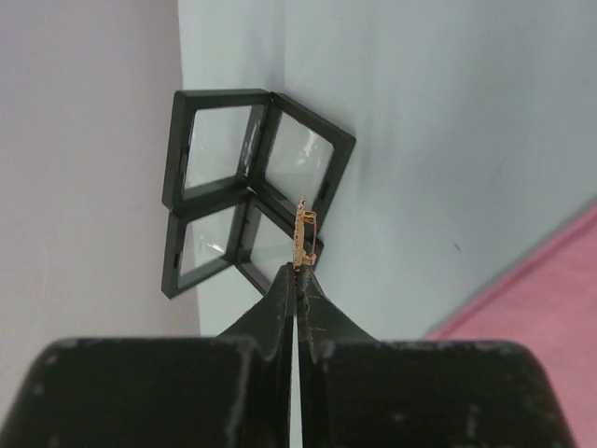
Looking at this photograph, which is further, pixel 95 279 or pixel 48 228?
pixel 95 279

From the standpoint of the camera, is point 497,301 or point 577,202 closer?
point 577,202

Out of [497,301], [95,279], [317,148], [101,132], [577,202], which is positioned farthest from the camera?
[95,279]

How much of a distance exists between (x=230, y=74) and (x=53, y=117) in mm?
149

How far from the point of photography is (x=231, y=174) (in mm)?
260

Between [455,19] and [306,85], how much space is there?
90mm

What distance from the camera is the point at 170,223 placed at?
0.722 ft

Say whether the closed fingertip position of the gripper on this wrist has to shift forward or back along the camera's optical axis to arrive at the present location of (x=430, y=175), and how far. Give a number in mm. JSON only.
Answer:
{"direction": "forward", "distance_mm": 28}

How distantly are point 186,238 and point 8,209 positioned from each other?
164 mm

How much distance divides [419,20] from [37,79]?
278 millimetres

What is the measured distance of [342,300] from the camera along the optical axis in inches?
9.06

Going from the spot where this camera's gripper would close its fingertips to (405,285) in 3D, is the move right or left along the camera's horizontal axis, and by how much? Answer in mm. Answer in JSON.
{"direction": "right", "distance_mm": 58}

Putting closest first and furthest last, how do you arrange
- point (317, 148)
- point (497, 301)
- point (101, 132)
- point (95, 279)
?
point (497, 301) < point (317, 148) < point (101, 132) < point (95, 279)

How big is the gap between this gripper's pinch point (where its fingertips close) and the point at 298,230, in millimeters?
17

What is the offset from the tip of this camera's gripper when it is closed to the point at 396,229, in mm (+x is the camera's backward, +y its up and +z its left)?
(-45, 16, -53)

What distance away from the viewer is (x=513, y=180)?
0.153 m

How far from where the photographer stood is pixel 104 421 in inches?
1.18

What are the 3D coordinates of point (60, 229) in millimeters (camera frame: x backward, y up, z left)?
(-308, -2, 206)

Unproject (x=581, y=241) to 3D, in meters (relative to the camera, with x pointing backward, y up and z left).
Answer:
(-0.137, -0.005, -0.107)

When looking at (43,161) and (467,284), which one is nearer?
(467,284)

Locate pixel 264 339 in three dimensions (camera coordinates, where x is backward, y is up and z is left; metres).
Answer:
(-0.074, -0.023, 0.008)

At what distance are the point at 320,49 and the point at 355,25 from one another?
0.084 feet

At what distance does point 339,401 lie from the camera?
3.2 cm

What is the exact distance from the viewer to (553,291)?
0.146 metres

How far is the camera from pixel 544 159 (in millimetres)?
144

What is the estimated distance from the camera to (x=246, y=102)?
21.3cm
